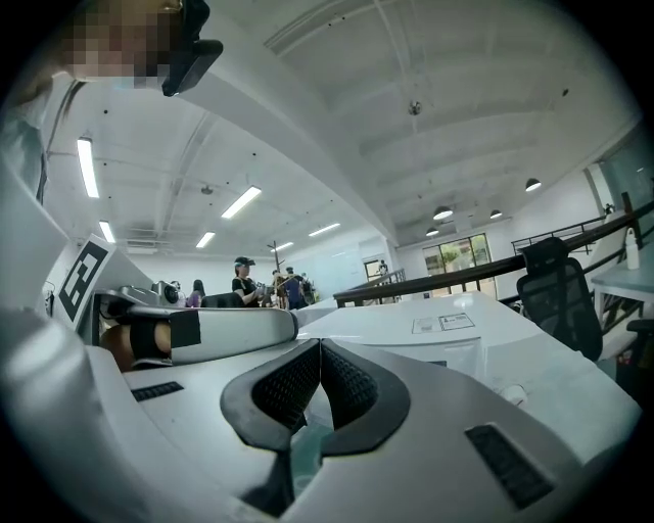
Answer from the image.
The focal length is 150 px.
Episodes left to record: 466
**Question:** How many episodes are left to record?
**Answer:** There are 466 episodes left to record.

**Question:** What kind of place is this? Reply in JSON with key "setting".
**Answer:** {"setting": "large indoor room with a white ceiling"}

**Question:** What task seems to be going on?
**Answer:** Operating a hand-held gripper

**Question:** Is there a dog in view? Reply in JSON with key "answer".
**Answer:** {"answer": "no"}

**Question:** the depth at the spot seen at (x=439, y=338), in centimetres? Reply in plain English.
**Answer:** From where the picture was taken, the spot seen at (x=439, y=338) is about 18 centimeters away.

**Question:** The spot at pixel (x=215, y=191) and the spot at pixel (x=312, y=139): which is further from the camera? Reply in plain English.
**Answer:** Depth comparison of the spot at pixel (x=215, y=191) and the spot at pixel (x=312, y=139): the farther is the spot at pixel (x=215, y=191).

